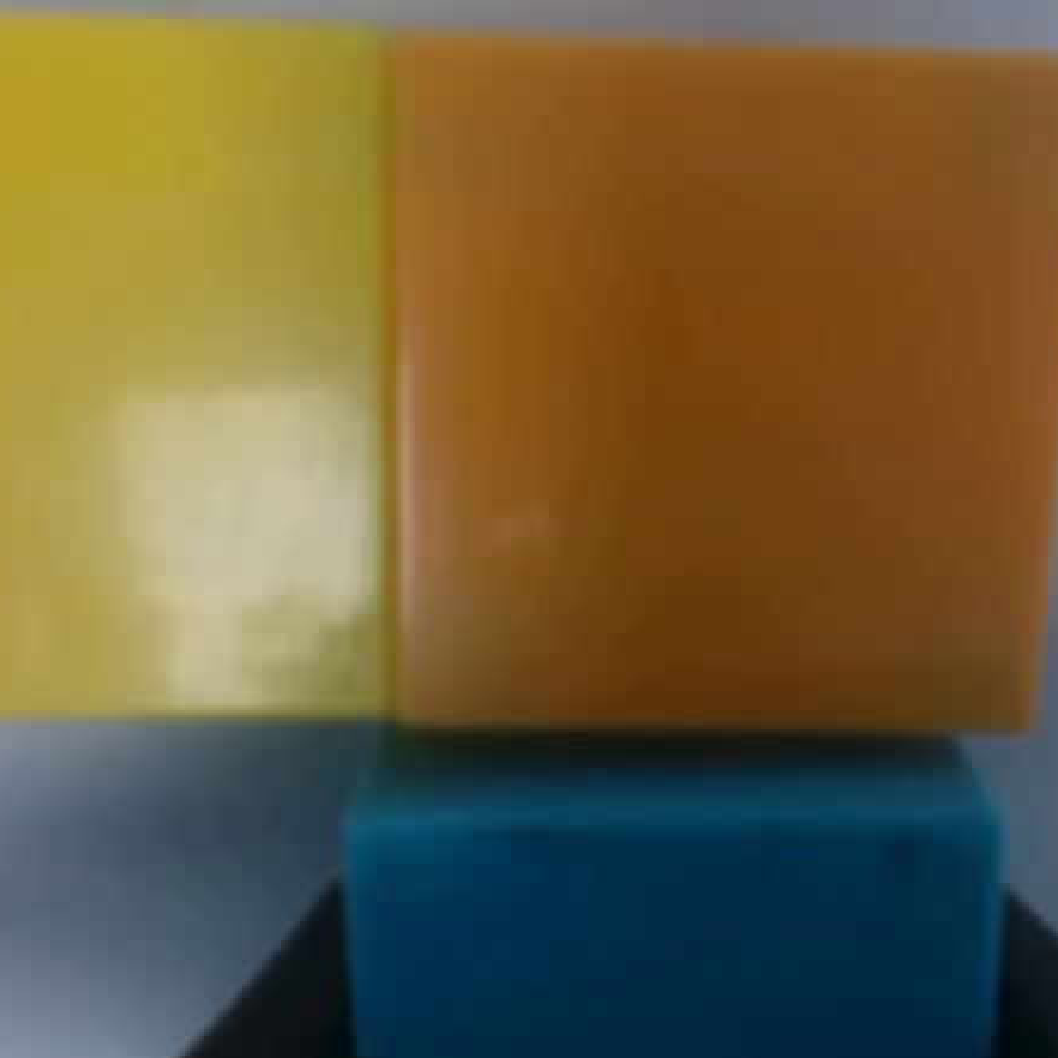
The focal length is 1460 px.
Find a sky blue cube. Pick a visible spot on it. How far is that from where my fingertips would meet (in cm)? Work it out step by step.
Where the fingertips would meet: at (623, 941), depth ≈ 12.0 cm
Sky blue cube: at (672, 948), depth ≈ 9.4 cm
Ahead = object depth - fingertip depth = 9.4 - 12.0 = -2.6 cm
Right of the fingertips ≈ 0.3 cm
Down from the fingertips ≈ -0.6 cm
Distance = √(ahead² + right² + down²) = √((-2.6)² + 0.3² + (-0.6)²) = 2.7 cm
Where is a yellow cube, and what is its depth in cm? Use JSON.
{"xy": [111, 361], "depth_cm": 9.6}
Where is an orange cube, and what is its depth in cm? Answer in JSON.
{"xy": [744, 387], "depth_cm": 9.2}
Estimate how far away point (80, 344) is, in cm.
9.6
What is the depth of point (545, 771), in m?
0.097
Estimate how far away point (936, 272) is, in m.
0.093
